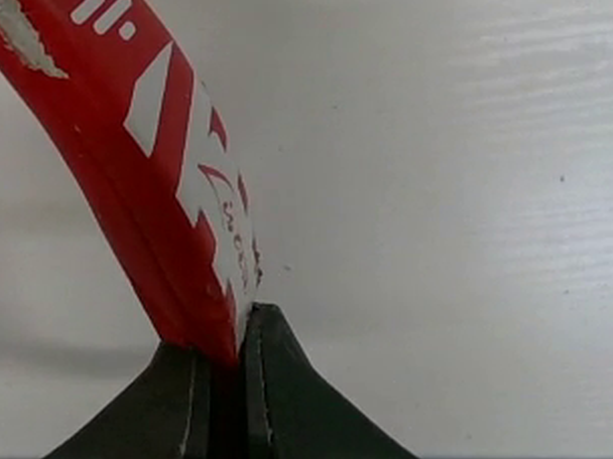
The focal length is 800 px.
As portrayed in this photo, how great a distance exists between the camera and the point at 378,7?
0.739 feet

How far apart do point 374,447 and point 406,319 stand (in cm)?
18.3

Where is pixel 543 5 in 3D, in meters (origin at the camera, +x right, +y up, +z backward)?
(0.065, 0.062, -0.221)

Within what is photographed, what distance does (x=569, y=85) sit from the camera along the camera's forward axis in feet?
0.749

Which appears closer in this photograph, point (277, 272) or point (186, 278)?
point (186, 278)

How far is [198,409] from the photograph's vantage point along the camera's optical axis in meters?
0.092

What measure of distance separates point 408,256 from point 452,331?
30 millimetres

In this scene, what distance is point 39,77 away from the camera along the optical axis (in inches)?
3.67

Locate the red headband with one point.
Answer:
[113, 99]

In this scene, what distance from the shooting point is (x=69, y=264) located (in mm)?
269

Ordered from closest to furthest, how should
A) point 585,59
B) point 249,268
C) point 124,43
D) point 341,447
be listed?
point 341,447, point 124,43, point 249,268, point 585,59

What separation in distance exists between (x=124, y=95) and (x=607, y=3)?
16.6 centimetres

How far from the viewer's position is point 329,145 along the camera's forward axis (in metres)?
0.243

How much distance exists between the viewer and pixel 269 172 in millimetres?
248

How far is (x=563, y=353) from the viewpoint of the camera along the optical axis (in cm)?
26.1

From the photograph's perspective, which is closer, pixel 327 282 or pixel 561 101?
pixel 561 101

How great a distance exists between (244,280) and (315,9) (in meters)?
0.127

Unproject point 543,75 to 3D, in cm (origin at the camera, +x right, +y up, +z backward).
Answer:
(6.6, 4.4, -22.8)
